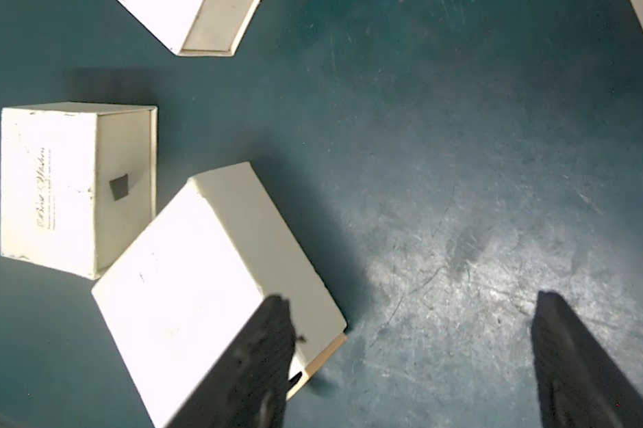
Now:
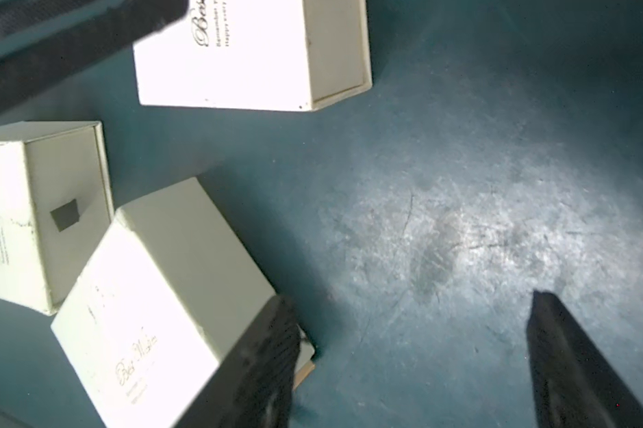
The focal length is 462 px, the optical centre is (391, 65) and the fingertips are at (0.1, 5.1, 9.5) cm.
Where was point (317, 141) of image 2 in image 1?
[372, 134]
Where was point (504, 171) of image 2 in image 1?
[536, 167]
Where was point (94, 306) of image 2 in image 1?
[146, 270]
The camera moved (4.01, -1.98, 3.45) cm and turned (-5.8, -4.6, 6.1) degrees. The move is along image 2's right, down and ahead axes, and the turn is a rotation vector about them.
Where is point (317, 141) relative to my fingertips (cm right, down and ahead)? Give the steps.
In image 1: (372, 134)
Lens distortion: small
Corrected for the turn = (372, 134) rotated by (5.8, 4.6, -6.1) degrees = (414, 86)
Disparity in x = 414 - 317 = 97 px
Pixels from centre = 414 - 391 = 23 px
Depth = (focal length * move right - pixels from centre * move ahead) / disparity = (462 * 4.01 - 23 * 3.45) / 97 = (1852.62 - 79.35) / 97 = 1773.27 / 97 = 18.3 cm
Right of the camera ≈ -2.9 cm
Down from the camera ≈ 2.8 cm
From the fingertips = (right, down, depth) - fingertips = (-2.9, 2.8, 18.3) - (0.1, 5.1, 9.5) = (-3.0, -2.3, 8.8) cm
Would the fingertips close on that exact spot? no
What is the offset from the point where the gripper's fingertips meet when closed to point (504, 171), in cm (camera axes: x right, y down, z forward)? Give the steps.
In image 1: (536, 167)
Lens distortion: small
Corrected for the turn = (536, 167) rotated by (5.8, 4.6, -6.1) degrees = (583, 103)
Disparity in x = 583 - 504 = 79 px
Pixels from centre = 583 - 391 = 192 px
Depth = (focal length * move right - pixels from centre * move ahead) / disparity = (462 * 4.01 - 192 * 3.45) / 79 = (1852.62 - 662.4) / 79 = 1190.22 / 79 = 15.1 cm
Right of the camera ≈ 3.7 cm
Down from the camera ≈ 3.2 cm
From the fingertips = (right, down, depth) - fingertips = (3.7, 3.2, 15.1) - (0.1, 5.1, 9.5) = (3.6, -1.9, 5.6) cm
Would the fingertips close on that exact spot? no
